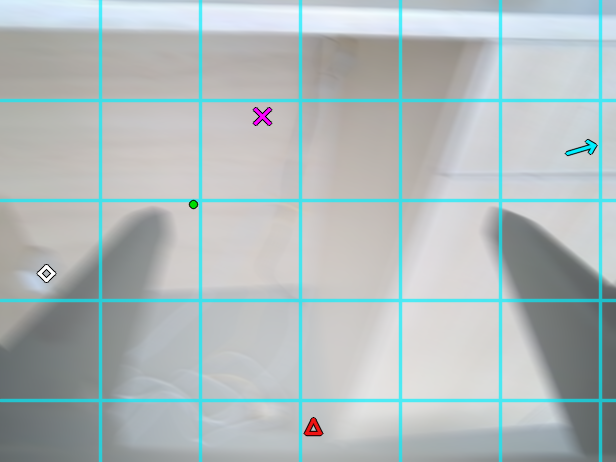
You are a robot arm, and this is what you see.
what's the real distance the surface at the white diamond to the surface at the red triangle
741 millimeters

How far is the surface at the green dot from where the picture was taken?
1015 millimeters

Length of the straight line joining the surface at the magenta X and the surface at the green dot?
285 millimeters

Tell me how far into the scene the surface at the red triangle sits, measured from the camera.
1012 millimeters

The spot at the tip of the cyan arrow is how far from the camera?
400 millimeters

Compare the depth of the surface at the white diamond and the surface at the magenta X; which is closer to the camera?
the surface at the magenta X

